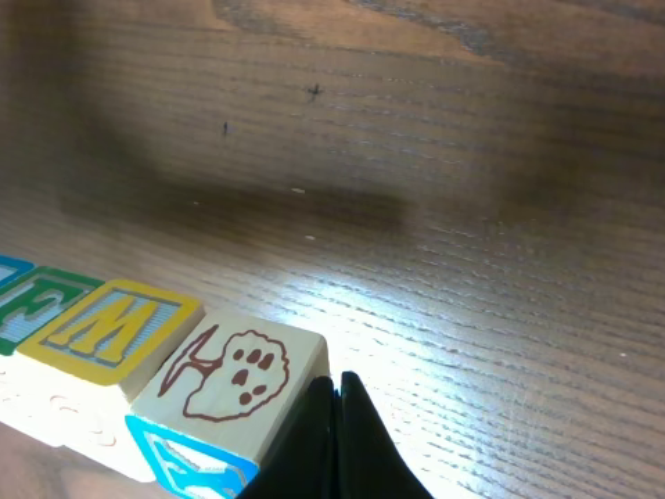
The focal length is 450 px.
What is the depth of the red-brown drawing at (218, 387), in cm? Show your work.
True size ≈ 2.3 cm
Opposite edges: (196, 417), (260, 333)
Apparent size = √((260 - 196)² + (417 - 333)²) = 106 px
Distance = focal length × true size / apparent size = 450 × 2.3 / 106 = 9.8 cm
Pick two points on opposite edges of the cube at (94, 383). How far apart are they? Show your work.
True size ≈ 4.3 cm
Opposite edges: (74, 450), (126, 280)
Apparent size = √((126 - 74)² + (450 - 280)²) = 178 px
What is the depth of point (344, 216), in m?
0.16
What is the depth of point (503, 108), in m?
0.14
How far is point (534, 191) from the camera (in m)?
0.14
